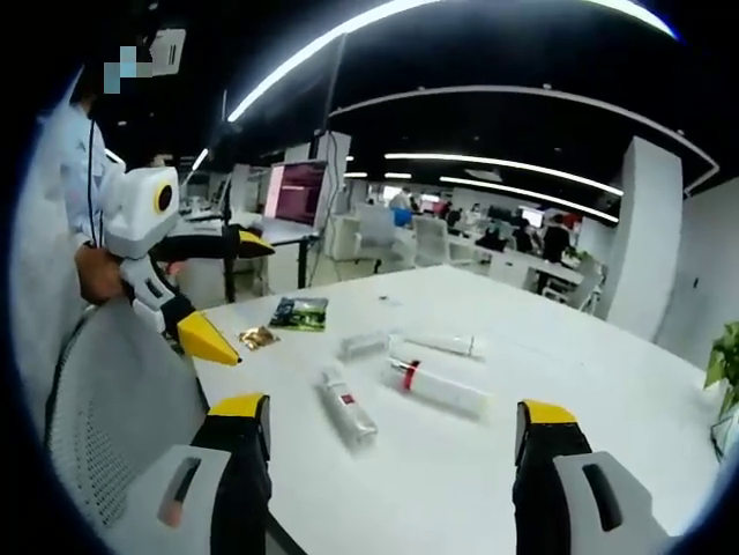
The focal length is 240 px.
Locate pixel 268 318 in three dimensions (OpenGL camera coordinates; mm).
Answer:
(-241, -59, -464)

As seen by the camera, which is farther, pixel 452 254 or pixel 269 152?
pixel 452 254

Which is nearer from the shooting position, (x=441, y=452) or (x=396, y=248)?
(x=441, y=452)

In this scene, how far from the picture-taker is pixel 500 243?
8.127 feet

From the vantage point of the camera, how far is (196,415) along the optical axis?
201 mm

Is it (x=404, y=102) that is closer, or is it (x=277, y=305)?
(x=277, y=305)

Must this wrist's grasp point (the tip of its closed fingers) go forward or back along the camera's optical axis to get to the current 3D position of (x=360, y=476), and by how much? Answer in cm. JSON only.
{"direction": "forward", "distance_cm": 6.3}

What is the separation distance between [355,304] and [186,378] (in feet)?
1.375

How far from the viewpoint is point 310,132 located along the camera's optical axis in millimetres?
546

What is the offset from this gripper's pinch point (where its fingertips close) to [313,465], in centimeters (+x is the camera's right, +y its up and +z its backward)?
(-8.4, -12.3, -6.6)

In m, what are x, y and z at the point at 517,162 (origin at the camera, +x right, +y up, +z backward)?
(2.636, 2.529, -3.845)

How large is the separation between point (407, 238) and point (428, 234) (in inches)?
28.33

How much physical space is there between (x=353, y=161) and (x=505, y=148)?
3.308 meters

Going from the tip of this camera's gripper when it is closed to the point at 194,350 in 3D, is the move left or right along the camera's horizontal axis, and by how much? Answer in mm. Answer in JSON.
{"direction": "left", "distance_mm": 135}

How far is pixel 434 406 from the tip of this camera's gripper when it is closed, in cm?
21.4

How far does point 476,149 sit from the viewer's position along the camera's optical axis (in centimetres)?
402.3

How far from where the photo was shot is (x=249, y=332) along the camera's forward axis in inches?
15.73

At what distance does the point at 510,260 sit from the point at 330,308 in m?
2.140

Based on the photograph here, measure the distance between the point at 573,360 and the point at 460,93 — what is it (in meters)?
3.309

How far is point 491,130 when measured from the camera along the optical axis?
3.057 m

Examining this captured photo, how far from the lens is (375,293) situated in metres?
0.693

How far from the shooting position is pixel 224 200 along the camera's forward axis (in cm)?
118.3

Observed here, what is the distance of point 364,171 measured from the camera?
201.53 inches

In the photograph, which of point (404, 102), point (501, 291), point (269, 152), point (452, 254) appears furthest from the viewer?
point (404, 102)

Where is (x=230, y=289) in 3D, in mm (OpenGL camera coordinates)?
(-1074, 3, -1456)

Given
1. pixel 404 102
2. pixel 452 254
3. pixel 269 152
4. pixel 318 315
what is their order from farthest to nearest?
pixel 404 102 > pixel 452 254 > pixel 269 152 > pixel 318 315

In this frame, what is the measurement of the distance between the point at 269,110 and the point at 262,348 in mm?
859
